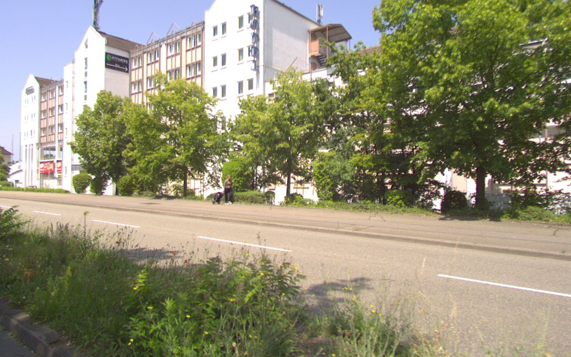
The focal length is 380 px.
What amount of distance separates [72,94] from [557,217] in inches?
2022

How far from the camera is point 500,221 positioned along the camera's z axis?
1333 centimetres

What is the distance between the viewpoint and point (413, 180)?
1624 centimetres

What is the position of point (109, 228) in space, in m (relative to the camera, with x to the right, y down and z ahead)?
(-5.34, 1.48, 11.28)

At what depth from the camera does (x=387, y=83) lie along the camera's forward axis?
16.0 meters

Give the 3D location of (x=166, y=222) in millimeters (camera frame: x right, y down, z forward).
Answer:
(-4352, 1567, 13701)

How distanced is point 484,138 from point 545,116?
122 inches

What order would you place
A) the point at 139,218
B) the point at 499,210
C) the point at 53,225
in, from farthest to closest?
the point at 139,218
the point at 499,210
the point at 53,225

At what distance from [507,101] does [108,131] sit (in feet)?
89.8

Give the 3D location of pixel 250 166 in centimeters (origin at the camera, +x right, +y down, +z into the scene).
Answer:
(-202, -67, 2173)

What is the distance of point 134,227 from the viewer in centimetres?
1186

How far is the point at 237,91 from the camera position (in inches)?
1343

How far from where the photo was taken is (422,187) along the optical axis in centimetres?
1767

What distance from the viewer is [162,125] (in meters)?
24.5

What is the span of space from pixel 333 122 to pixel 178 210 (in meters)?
9.60

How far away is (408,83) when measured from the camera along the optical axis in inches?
612

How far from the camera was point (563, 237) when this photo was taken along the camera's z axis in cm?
1027

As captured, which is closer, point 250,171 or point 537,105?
point 537,105

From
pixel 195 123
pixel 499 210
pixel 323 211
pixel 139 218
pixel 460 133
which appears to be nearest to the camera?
pixel 460 133

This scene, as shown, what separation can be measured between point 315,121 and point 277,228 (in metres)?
9.29

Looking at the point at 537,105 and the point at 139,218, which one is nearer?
the point at 537,105

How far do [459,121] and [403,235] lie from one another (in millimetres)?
5324

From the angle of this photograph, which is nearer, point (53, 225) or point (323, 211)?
point (53, 225)
